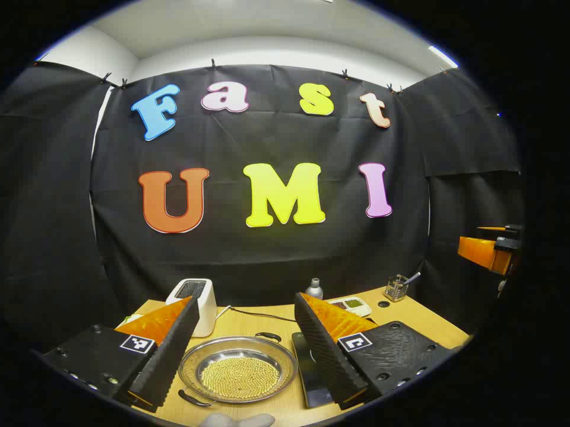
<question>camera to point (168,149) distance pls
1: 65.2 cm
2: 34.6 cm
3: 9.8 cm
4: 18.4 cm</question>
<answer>1</answer>
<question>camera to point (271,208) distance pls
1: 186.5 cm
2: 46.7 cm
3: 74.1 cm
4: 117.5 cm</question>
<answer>3</answer>
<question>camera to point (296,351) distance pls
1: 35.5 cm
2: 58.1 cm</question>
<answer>1</answer>
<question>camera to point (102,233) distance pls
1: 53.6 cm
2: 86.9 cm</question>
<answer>1</answer>
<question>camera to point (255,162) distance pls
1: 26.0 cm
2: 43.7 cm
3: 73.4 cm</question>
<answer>3</answer>
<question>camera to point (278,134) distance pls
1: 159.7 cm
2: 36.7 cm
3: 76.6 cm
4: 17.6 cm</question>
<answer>3</answer>
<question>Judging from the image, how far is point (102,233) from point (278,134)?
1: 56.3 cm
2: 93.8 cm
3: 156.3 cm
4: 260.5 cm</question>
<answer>2</answer>
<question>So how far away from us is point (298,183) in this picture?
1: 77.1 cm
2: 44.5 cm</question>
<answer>1</answer>
